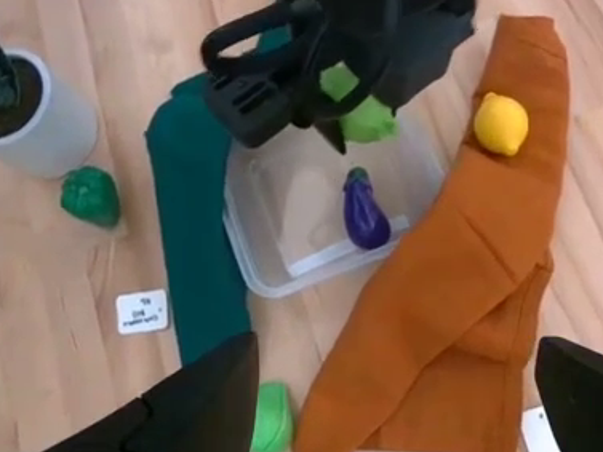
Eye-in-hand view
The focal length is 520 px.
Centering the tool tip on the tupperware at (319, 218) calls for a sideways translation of 3.4 cm left.
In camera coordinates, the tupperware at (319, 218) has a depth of 46.7 cm.
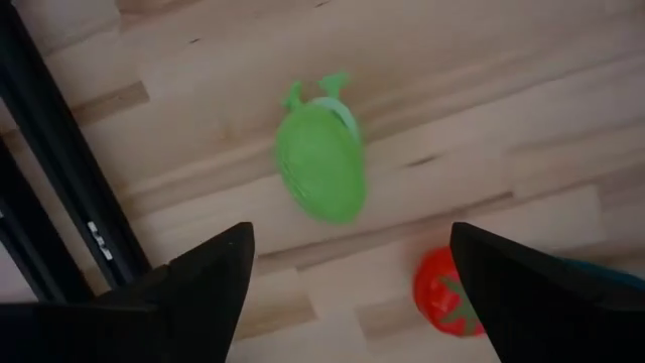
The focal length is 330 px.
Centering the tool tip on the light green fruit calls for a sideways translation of 1.2 cm left.
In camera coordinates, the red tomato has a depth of 18.5 cm.
